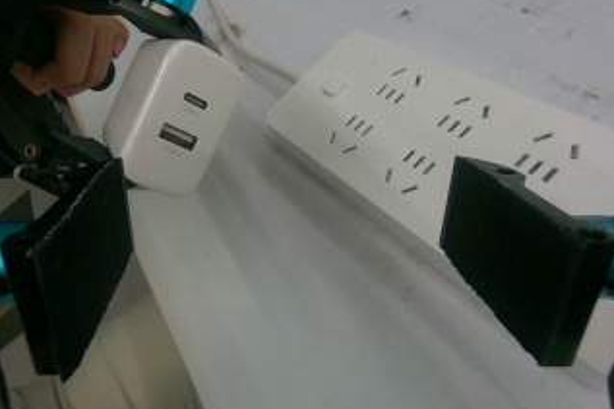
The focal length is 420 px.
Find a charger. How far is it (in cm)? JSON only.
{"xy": [177, 94], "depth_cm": 13.8}
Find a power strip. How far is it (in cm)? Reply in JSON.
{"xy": [386, 113], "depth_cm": 23.2}
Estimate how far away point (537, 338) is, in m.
0.080
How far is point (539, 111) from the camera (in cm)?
19.3
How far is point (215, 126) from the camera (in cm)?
14.5
